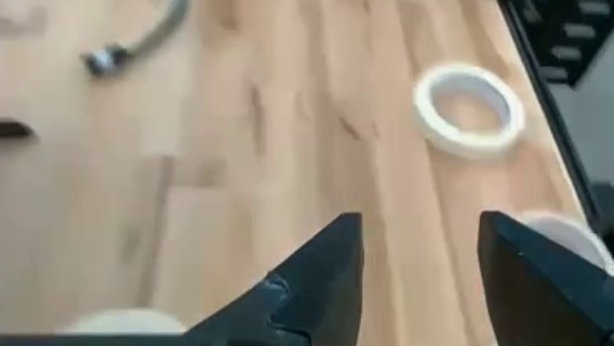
Looking through the camera, point (333, 64) is about 52.2 centimetres away.
From the camera's viewpoint, the closer of point (460, 28) and point (242, 215) is point (242, 215).
The image puts point (340, 190) at a depth of 43.1 centimetres.
The nearer to the camera, of point (587, 113) and point (573, 278), is point (573, 278).
